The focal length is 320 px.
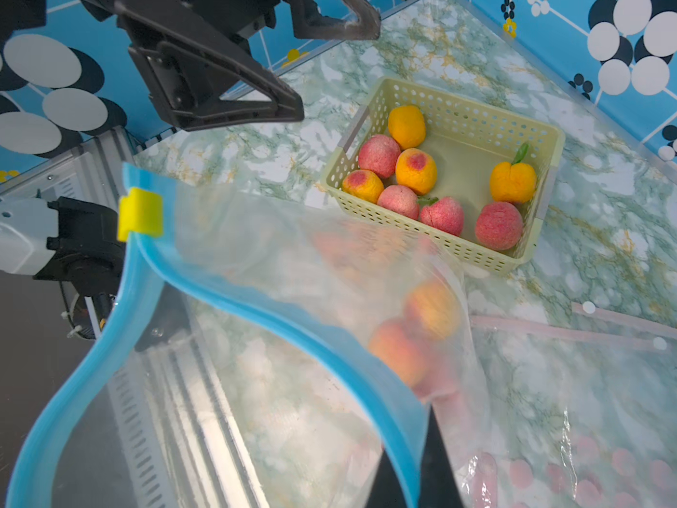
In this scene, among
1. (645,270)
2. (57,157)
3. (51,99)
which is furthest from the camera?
(57,157)

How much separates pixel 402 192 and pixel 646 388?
0.393 m

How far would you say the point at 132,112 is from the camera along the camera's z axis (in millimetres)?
662

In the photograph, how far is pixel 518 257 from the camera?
0.372 metres

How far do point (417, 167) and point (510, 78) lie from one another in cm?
29.8

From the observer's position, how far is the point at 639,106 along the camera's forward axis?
1.411 ft

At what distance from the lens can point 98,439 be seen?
47.7 cm

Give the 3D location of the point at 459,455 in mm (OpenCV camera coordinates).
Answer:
(143, 219, 367)

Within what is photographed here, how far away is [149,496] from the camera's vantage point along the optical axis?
17.36 inches

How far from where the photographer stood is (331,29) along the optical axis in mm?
228

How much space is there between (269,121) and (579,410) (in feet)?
1.481

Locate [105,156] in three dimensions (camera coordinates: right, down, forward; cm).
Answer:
(-39.5, -16.2, 65.1)

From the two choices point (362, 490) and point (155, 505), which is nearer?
point (362, 490)

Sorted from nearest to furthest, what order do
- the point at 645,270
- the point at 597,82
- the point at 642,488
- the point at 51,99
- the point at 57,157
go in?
the point at 642,488 → the point at 645,270 → the point at 597,82 → the point at 51,99 → the point at 57,157

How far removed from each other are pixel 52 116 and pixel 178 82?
595mm

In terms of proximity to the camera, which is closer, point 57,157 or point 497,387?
point 497,387

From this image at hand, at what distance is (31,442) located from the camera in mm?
122

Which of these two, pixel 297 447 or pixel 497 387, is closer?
pixel 497 387

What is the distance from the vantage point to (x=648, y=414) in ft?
1.116

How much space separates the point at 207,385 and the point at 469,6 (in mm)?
812

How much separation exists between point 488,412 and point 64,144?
80.2cm

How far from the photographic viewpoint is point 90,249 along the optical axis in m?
0.431

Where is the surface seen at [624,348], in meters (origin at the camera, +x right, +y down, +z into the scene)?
(0.376, 0.117, 0.368)
